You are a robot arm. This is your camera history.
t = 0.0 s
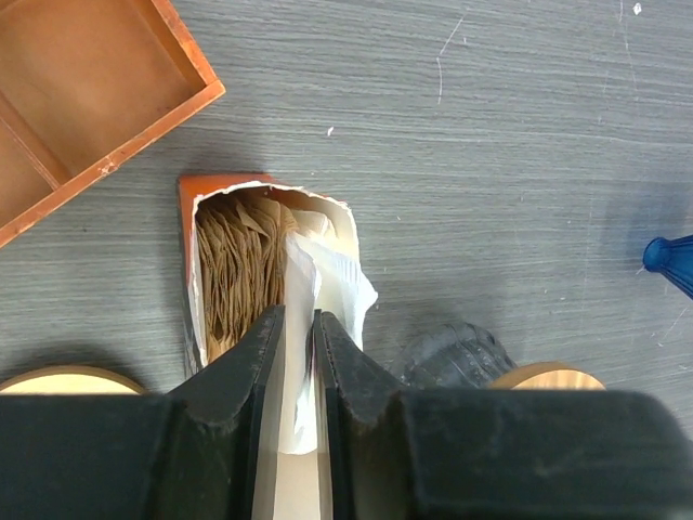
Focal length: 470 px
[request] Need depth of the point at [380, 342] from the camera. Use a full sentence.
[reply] Looking through the camera, the point at [380, 342] is about 34.0 cm away.
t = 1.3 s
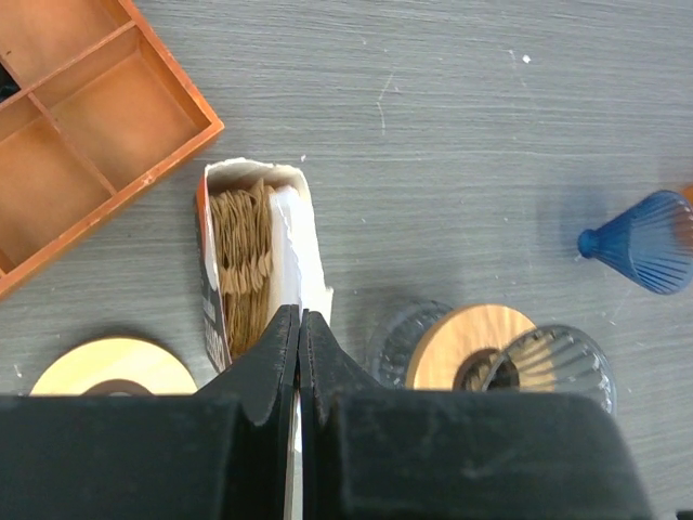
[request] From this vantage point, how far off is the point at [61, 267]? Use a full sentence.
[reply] The range from the camera to the point at [61, 267] is 32.4 cm.
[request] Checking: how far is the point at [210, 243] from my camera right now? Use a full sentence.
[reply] Along the camera's viewing axis, the point at [210, 243] is 25.2 cm out.
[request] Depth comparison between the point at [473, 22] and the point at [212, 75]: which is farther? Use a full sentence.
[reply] Comparing how far the point at [473, 22] and the point at [212, 75] are from the camera, the farther is the point at [473, 22].
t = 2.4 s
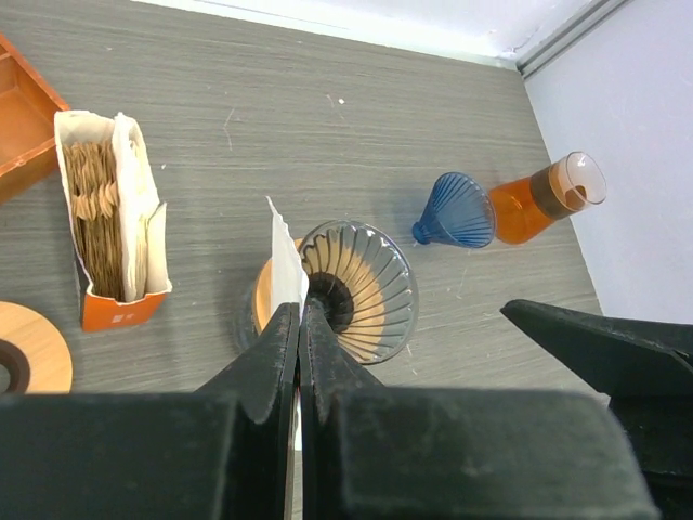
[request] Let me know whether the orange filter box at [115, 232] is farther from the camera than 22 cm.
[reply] Yes
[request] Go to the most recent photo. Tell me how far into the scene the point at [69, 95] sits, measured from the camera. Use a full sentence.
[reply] The camera is separated from the point at [69, 95] by 44.3 cm.
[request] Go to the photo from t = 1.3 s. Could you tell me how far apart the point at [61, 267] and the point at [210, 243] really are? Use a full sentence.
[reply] Taking depth into account, the point at [61, 267] and the point at [210, 243] are 15.3 cm apart.
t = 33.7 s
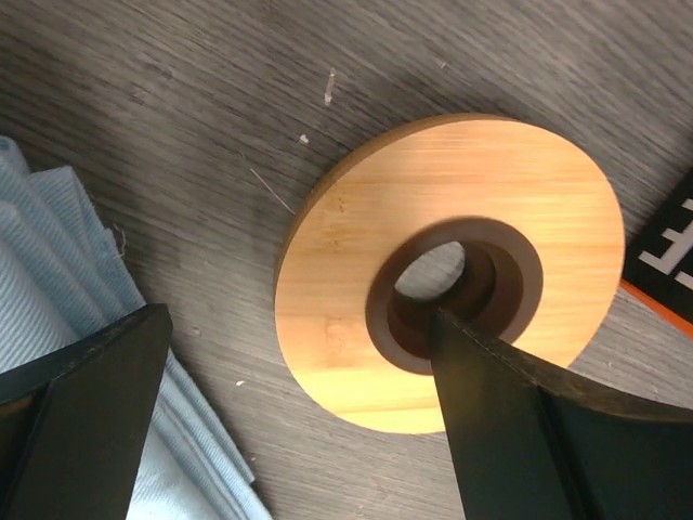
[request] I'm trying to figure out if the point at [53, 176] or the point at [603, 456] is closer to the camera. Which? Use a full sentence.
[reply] The nearer to the camera, of the point at [53, 176] and the point at [603, 456], is the point at [603, 456].
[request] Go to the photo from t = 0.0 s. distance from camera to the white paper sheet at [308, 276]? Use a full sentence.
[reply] The z-distance from the camera to the white paper sheet at [308, 276] is 14.0 cm.
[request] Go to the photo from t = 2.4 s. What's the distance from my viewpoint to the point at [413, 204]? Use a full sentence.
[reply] The camera sees the point at [413, 204] at a depth of 62.8 cm.
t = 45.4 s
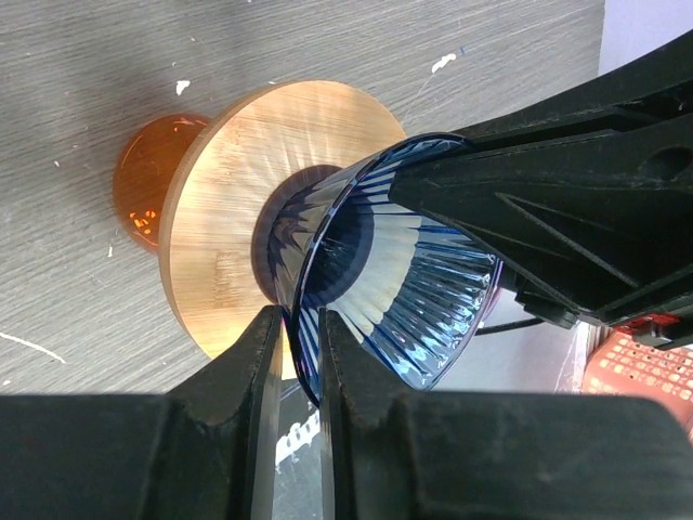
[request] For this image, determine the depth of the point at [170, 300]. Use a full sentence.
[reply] From where the picture was taken, the point at [170, 300] is about 15.6 cm away.
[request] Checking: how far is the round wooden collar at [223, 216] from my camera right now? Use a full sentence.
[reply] In this image, the depth of the round wooden collar at [223, 216] is roughly 15.4 cm.
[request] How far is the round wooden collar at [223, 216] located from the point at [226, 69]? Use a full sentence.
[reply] Measured point to point, the round wooden collar at [223, 216] and the point at [226, 69] are 16.8 cm apart.
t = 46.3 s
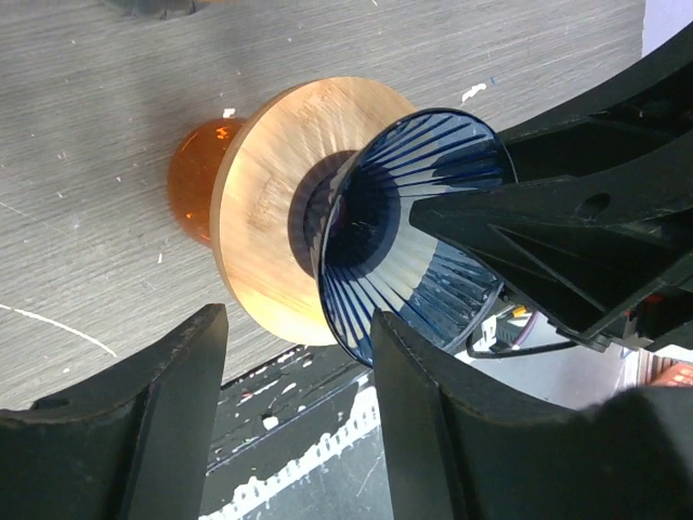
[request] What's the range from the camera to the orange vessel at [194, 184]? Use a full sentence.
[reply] From where the picture was taken, the orange vessel at [194, 184] is about 28.9 cm away.
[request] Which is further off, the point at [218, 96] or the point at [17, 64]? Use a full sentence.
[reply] Between the point at [218, 96] and the point at [17, 64], the object deeper in the scene is the point at [218, 96].
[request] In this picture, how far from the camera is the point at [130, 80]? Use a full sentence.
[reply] Seen from the camera, the point at [130, 80] lies at a depth of 26.6 cm.
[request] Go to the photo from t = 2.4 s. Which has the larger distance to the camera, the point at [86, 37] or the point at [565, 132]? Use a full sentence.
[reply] Of the point at [86, 37] and the point at [565, 132], the one farther from the camera is the point at [565, 132].
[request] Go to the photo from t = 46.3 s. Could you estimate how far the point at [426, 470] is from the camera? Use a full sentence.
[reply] The depth of the point at [426, 470] is 8.6 cm.
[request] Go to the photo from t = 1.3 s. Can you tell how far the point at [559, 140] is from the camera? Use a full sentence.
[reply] As far as I can tell, the point at [559, 140] is 50.5 cm from the camera.
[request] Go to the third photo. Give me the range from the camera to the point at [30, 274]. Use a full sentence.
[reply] As far as I can tell, the point at [30, 274] is 37.8 cm from the camera.
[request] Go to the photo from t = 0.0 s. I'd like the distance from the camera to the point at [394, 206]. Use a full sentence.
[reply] The point at [394, 206] has a depth from the camera of 32.1 cm.
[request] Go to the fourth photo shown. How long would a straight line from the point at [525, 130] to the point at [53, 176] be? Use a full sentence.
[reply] The real-world distance between the point at [525, 130] and the point at [53, 176] is approximately 13.0 cm.
